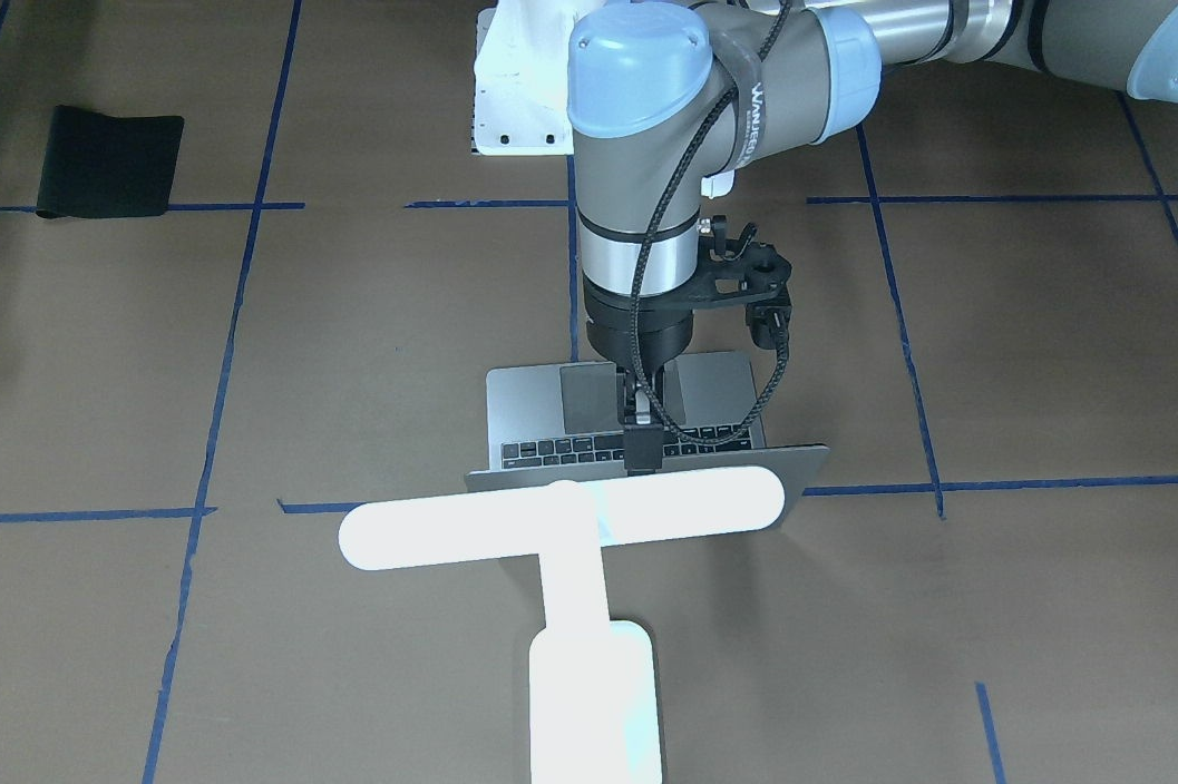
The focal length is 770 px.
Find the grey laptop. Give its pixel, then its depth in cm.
(554, 423), 86.1 cm
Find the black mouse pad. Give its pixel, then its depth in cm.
(96, 166), 98.2 cm
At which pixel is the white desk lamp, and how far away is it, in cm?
(596, 682), 43.5 cm
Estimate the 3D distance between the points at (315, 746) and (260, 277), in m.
0.541
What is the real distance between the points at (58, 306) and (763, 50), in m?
0.893
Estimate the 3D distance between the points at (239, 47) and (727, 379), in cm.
83.4
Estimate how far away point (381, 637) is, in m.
0.770
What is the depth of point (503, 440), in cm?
85.1
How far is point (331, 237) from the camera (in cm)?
96.2
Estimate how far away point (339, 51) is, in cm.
108.3
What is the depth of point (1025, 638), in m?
0.796
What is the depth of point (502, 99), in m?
1.046
